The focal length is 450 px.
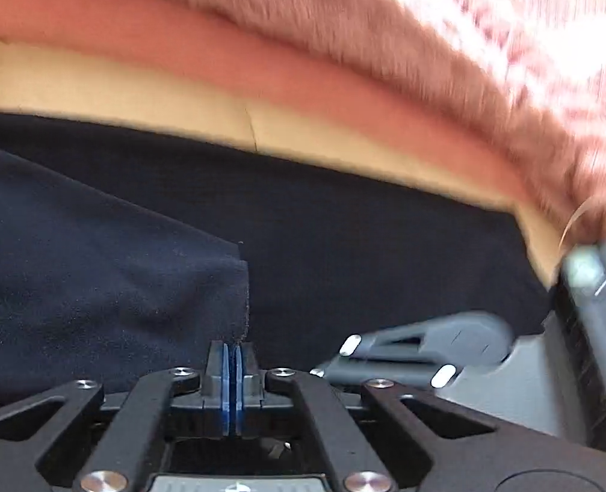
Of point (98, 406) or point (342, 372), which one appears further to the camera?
point (342, 372)

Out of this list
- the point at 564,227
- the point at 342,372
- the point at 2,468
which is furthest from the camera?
the point at 564,227

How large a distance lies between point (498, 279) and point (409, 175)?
156 mm

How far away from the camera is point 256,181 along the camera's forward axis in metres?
0.305

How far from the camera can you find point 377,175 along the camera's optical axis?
1.344 ft

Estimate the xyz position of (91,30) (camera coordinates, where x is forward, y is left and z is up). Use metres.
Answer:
(0.281, 0.153, 0.164)

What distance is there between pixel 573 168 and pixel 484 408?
68.0cm

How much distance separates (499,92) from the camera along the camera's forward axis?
583mm

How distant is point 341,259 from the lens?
0.322 metres

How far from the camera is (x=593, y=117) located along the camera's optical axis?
0.687m

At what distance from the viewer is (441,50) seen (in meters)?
0.482

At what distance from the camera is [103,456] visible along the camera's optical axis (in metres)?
0.064

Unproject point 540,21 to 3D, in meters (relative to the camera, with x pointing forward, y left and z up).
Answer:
(1.588, -1.079, 0.965)

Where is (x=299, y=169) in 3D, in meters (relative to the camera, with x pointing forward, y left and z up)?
(0.340, 0.002, 0.059)

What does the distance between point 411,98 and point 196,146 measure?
1.080 ft

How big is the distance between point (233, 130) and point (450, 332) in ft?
0.697

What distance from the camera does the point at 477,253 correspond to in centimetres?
46.5

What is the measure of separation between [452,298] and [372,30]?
274 millimetres

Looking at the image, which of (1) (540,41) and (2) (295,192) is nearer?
(2) (295,192)

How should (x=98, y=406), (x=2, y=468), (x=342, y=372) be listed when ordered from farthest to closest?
(x=342, y=372), (x=98, y=406), (x=2, y=468)

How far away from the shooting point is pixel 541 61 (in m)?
0.775

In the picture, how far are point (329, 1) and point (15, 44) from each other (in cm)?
27.9

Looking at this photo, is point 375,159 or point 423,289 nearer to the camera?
point 423,289
